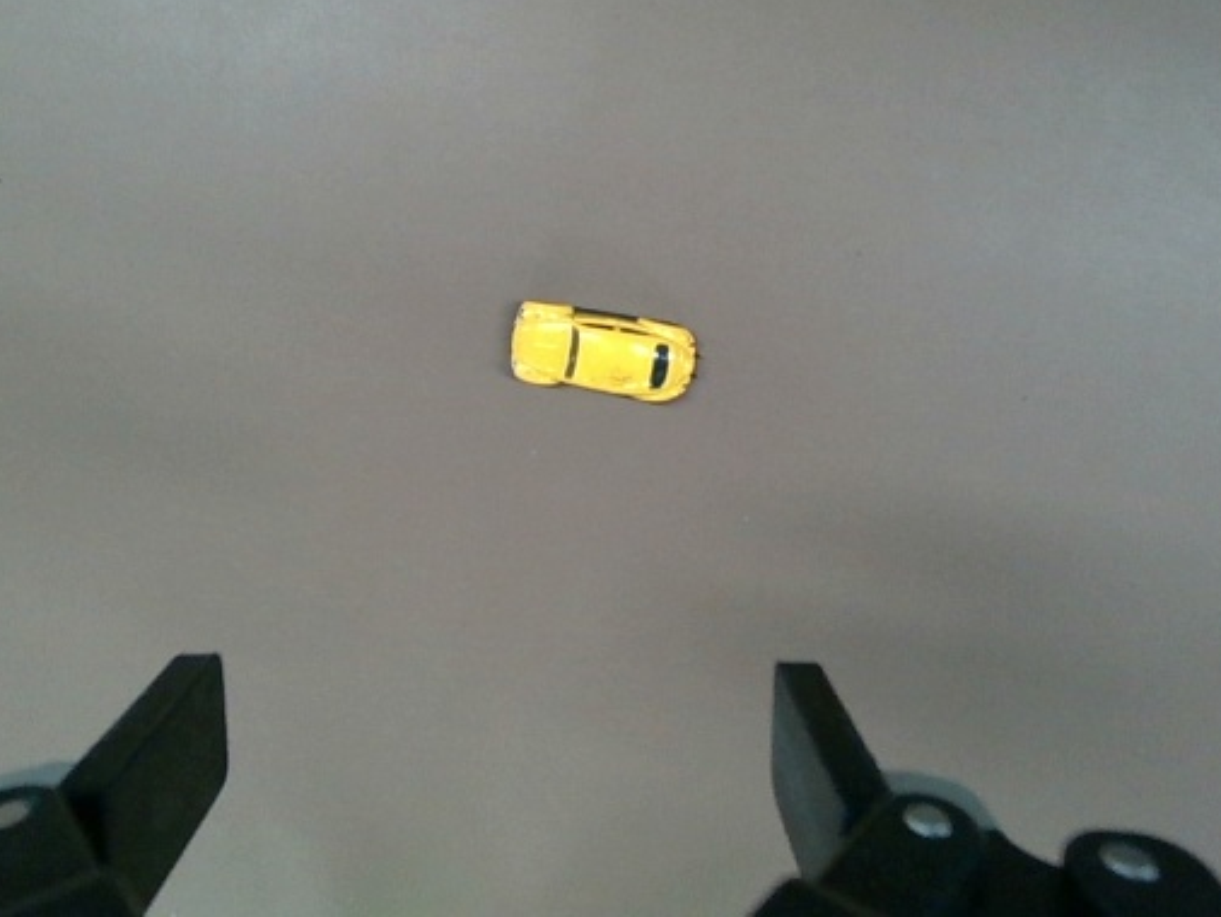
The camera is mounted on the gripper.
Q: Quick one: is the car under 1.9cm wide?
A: no
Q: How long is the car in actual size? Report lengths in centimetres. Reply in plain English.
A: Tip to tip, the car measures about 10.4cm.
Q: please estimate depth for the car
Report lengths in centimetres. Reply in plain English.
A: Measured from the camera, the car is 52.0cm away.
